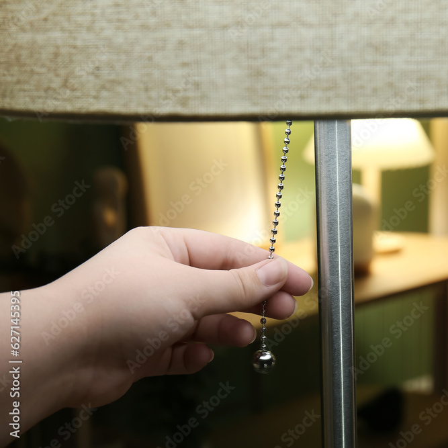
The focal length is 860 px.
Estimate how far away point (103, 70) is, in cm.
31.3
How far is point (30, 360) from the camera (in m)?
0.424
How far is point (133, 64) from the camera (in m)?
0.309
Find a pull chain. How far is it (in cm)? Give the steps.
Position in the image: (266, 355)
Opposite edges: (260, 371), (288, 119)
Span in pixels = √((288 − 260)² + (371 − 119)²) = 254 px
Physical span ≈ 13.0 cm
Distance from the camera = focal length × physical span / span in pixels = 860 × 13.0 / 254 = 44.0 cm
